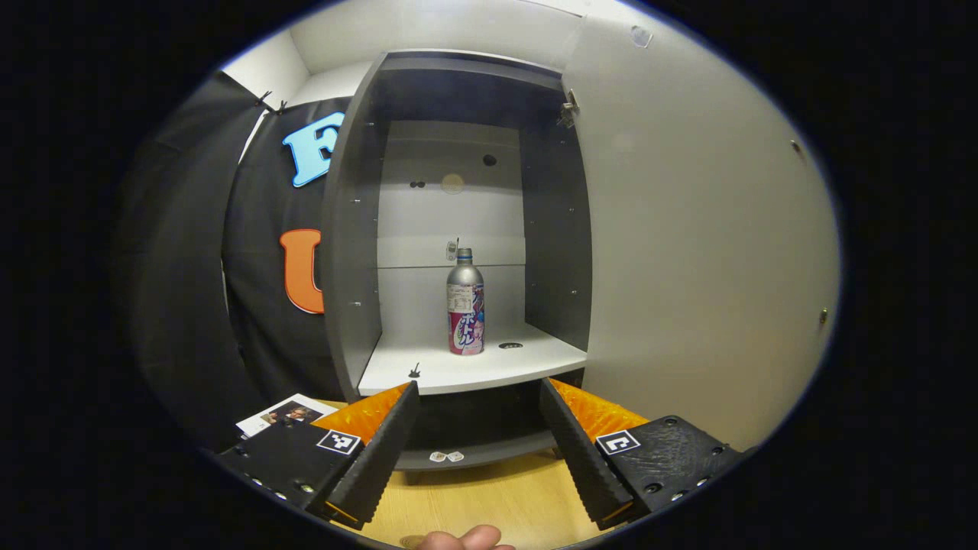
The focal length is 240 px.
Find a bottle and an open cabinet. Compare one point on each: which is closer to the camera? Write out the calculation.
Bottle: at (464, 302), depth ≈ 38.3 cm
Open cabinet: at (351, 229), depth ≈ 29.3 cm
Depths: 29.3 < 38.3
Answer: open cabinet
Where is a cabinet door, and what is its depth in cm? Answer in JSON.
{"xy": [687, 252], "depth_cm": 19.6}
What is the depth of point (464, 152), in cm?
56.1
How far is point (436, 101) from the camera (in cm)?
41.4
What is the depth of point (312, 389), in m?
0.603
